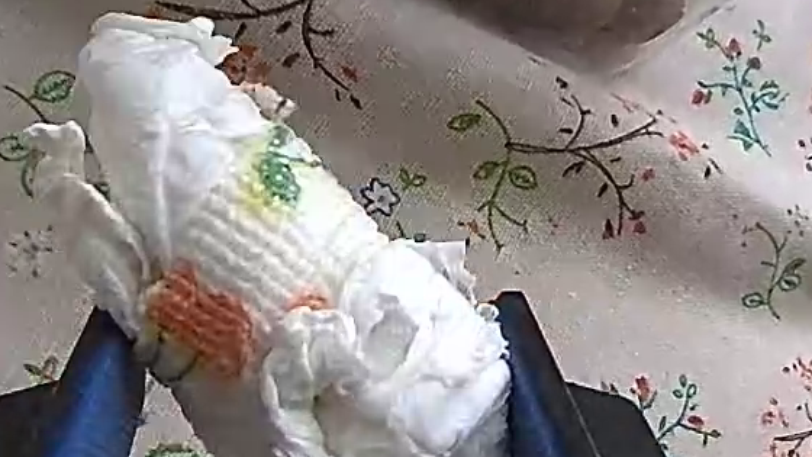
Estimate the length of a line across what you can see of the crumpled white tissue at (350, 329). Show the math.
True size ≈ 3.9 cm
Opposite edges: (206, 443), (457, 246)
Apparent size = √((457 − 206)² + (443 − 246)²) = 319 px
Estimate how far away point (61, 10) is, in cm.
18.3
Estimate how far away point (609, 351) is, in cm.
20.5
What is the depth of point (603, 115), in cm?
21.0
